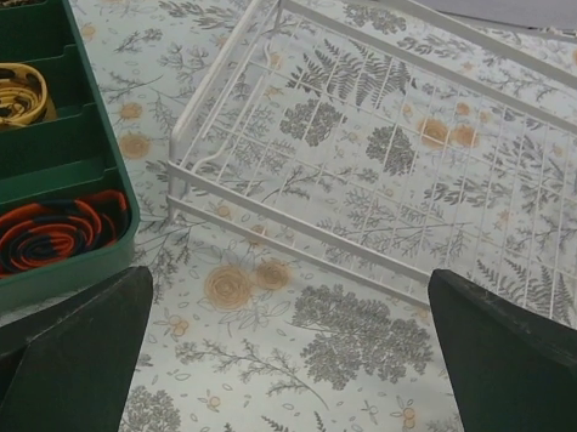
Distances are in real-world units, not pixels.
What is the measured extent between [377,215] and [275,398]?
19.9 centimetres

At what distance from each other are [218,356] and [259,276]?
0.077 metres

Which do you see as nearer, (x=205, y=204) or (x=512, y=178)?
(x=205, y=204)

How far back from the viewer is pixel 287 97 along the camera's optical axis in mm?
506

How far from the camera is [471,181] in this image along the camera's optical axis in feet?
1.679

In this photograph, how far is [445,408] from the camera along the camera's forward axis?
405 mm

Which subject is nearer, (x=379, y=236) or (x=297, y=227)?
(x=297, y=227)

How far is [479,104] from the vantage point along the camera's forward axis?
1.843ft

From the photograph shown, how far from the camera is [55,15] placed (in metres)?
0.413

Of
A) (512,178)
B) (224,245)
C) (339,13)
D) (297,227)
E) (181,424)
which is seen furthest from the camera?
(339,13)

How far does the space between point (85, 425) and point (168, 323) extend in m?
0.290

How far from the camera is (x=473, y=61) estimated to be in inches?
23.27

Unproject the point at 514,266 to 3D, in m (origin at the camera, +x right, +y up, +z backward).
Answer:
(0.230, -0.051, -0.479)

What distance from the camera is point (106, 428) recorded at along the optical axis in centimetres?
11.6

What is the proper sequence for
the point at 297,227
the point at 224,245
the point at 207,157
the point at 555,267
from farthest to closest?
the point at 555,267
the point at 207,157
the point at 224,245
the point at 297,227

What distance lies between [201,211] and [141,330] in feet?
0.849

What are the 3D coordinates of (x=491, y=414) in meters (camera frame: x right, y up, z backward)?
(0.045, -0.044, -0.103)

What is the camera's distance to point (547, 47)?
2.073 ft

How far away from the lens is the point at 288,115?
1.630ft

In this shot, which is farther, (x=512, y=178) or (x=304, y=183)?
(x=512, y=178)

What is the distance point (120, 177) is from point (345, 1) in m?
0.390

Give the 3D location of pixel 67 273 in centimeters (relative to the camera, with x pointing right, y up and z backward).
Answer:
(-15.3, -4.0, -32.9)

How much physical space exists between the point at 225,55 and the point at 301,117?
17.2 centimetres
